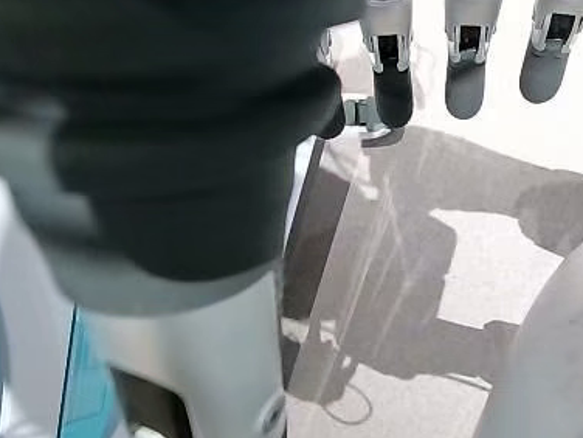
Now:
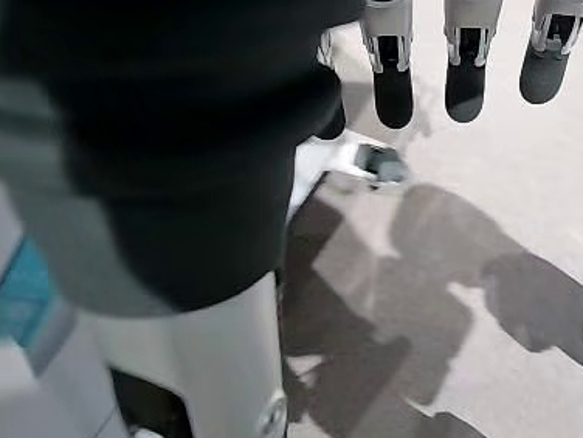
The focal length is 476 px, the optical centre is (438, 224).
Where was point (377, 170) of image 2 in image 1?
[362, 118]
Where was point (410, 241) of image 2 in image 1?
[413, 178]
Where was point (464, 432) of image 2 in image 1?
[511, 332]
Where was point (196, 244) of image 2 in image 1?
on the gripper
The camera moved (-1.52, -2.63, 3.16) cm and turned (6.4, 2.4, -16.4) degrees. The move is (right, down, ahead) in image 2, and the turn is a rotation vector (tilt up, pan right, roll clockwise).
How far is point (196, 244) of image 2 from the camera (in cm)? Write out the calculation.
In image 1: it moves with the camera, so can't triangulate
Depth ≈ 4.9 cm
